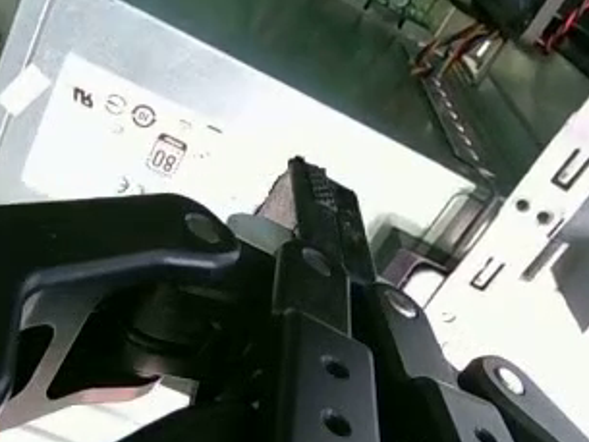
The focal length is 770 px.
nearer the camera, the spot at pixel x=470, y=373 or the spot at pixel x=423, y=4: spot at pixel x=470, y=373
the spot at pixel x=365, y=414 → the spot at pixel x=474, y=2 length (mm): 208
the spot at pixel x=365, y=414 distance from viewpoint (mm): 87
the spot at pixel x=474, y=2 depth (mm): 265
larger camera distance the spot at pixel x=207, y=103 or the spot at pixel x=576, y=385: spot at pixel x=576, y=385
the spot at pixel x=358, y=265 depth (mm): 133
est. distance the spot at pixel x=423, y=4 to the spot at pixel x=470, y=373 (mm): 251
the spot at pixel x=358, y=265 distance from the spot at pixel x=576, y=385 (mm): 377
